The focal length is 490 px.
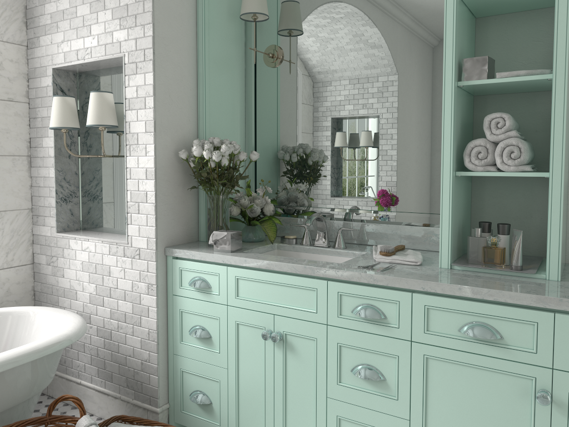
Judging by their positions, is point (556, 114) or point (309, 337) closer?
point (556, 114)

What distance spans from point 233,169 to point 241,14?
3.17 feet

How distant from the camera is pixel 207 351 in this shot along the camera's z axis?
2.74m

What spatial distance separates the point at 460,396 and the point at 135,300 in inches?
72.6

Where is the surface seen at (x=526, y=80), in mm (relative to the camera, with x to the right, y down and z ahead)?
(1051, -486, 2139)

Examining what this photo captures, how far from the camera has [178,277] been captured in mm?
2828

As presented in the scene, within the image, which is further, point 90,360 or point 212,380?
point 90,360

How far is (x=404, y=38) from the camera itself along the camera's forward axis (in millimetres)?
2790

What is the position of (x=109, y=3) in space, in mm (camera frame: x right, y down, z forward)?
(-1035, -1116, 2907)

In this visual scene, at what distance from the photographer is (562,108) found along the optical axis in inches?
79.6

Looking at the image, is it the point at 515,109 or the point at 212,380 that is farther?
the point at 212,380

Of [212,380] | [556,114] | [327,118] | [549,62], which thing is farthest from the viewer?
[327,118]

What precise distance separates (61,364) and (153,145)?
1.73m

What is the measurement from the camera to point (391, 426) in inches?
86.0

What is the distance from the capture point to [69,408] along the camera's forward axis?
3.27m

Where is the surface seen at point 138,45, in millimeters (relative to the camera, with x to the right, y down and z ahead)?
(-828, -836, 2793)

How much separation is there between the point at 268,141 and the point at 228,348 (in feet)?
4.50

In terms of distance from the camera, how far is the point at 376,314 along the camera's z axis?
2.17 m

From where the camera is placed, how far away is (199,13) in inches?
119

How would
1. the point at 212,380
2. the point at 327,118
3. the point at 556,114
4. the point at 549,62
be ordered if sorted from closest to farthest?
1. the point at 556,114
2. the point at 549,62
3. the point at 212,380
4. the point at 327,118

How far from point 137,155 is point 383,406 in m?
1.86

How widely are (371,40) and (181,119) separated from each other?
1.22m

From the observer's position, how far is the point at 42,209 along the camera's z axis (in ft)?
11.0
